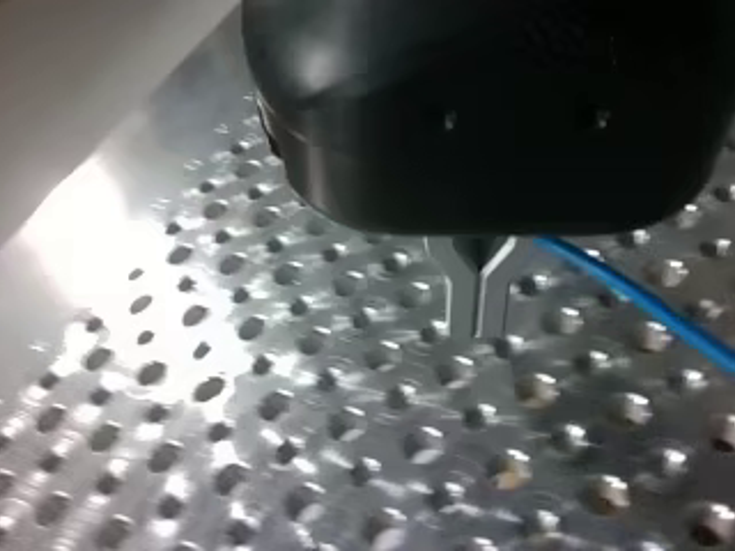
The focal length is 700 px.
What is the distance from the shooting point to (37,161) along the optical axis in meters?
1.583

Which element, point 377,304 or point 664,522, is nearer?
point 664,522

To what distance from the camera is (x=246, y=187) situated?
9.36 inches

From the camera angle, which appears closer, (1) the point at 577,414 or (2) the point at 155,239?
(1) the point at 577,414

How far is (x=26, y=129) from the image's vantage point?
1.688m

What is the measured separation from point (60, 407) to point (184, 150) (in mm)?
107

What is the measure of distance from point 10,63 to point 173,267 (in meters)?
2.009

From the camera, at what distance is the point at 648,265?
171 mm

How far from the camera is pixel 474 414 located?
157mm

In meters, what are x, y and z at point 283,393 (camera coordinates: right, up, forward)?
(-0.021, -0.030, 0.177)

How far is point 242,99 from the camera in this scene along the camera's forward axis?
0.275m

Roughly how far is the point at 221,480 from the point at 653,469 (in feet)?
0.316

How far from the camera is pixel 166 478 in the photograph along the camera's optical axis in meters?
0.170

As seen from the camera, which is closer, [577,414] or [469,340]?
[577,414]

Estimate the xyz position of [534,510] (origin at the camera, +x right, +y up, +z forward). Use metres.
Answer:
(0.034, -0.048, 0.140)

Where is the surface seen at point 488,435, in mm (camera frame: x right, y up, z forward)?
(27, -36, 153)

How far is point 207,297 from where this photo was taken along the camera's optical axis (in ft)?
0.681

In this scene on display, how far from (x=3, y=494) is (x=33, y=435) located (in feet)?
0.054

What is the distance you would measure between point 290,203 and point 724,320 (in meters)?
0.132

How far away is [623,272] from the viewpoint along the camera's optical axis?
17.1cm

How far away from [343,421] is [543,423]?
4.7cm

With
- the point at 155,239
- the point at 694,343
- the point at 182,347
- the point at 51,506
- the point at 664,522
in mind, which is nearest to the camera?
the point at 664,522

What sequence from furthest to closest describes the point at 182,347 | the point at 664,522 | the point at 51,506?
1. the point at 182,347
2. the point at 51,506
3. the point at 664,522
